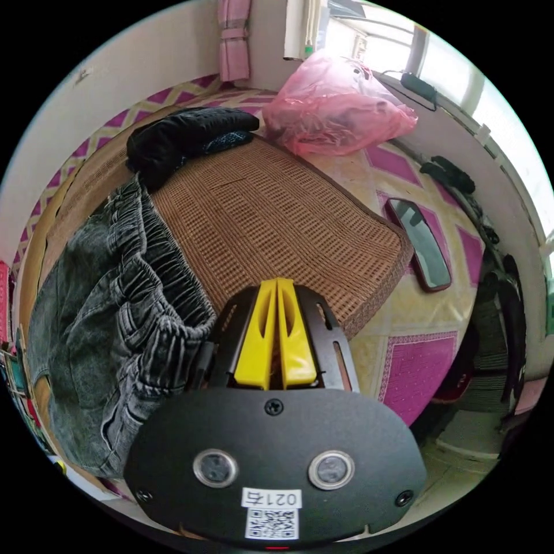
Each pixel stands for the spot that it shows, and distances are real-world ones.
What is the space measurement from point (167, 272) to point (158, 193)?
18.2 centimetres

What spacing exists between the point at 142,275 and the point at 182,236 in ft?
0.266

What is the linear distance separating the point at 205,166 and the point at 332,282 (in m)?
0.321

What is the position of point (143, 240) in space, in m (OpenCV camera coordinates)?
(-0.195, -0.059, 0.183)

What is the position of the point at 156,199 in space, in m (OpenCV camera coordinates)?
(-0.227, -0.149, 0.227)

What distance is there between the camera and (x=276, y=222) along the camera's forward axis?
0.740 feet

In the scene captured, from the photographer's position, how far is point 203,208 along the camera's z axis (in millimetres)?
226

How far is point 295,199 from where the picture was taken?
0.787 ft

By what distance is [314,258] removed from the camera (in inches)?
8.24

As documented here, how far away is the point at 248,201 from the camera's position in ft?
0.770

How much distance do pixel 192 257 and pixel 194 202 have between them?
0.105 metres

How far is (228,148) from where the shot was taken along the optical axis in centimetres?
28.4

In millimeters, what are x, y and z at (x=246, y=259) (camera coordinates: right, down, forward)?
(-43, -27, 203)

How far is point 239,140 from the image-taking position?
0.926 feet

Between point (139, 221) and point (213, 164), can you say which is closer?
point (139, 221)

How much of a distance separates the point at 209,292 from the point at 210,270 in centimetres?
2.9

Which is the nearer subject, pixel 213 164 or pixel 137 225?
pixel 137 225

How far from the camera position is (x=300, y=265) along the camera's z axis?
206mm

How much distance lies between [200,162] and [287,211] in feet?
0.756

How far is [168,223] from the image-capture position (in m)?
0.213
